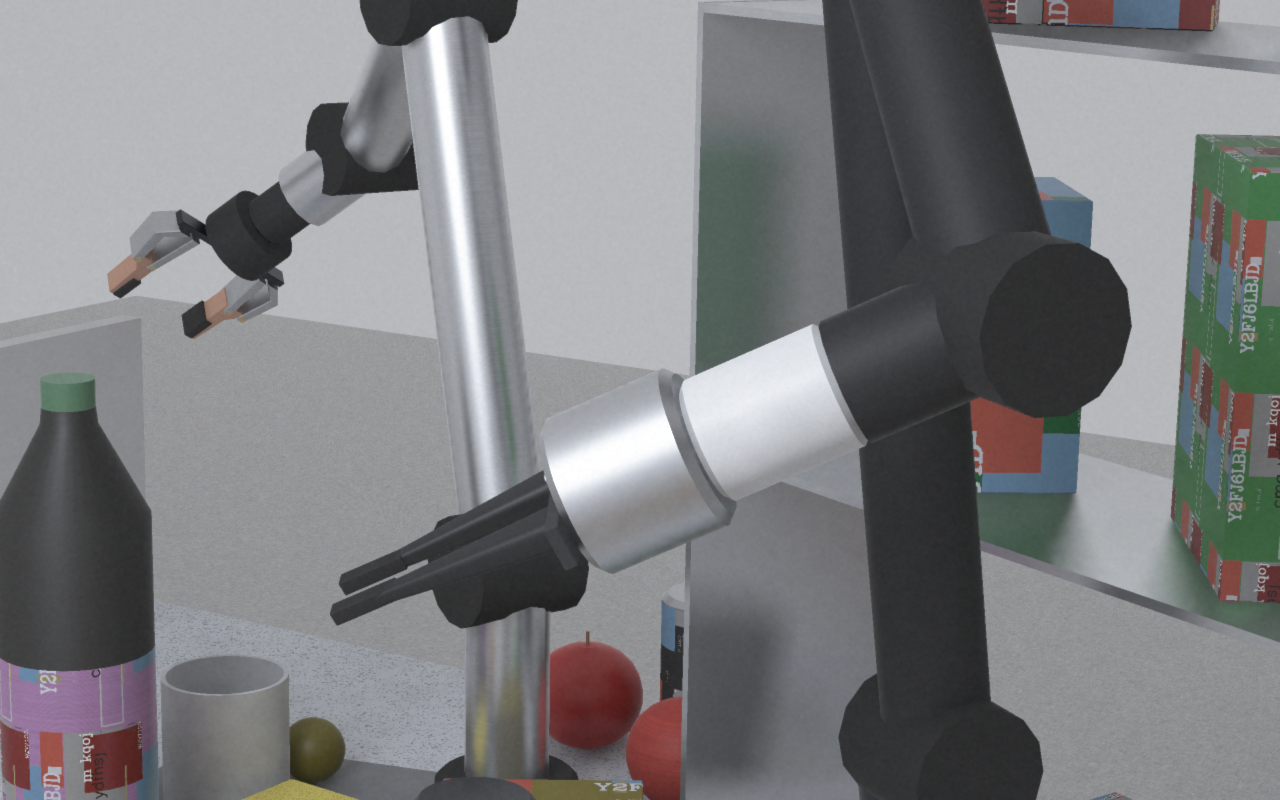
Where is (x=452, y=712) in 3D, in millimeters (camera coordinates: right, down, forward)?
(-134, 223, 1778)

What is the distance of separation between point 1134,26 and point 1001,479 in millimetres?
259

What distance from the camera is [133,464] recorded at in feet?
6.602

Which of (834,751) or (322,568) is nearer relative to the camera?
(834,751)

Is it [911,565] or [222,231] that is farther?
[222,231]

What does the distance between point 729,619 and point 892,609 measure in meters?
0.345

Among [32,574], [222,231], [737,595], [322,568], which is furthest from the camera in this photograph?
[322,568]

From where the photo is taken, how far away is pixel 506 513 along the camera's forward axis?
1.062 m

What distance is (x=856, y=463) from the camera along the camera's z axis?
1428 mm

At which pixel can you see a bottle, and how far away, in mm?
(76, 613), 1370 mm

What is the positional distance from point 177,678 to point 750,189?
1.617ft

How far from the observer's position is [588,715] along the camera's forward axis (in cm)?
167.7

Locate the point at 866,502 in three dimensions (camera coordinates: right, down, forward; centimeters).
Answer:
(10.7, 4.8, 117.5)

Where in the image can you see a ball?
(315,749)

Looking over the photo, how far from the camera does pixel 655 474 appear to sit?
1.003m

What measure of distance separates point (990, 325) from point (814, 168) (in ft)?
1.761

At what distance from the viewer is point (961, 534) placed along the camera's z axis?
1.164m

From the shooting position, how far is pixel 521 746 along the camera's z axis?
1539 millimetres

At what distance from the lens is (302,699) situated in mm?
1800
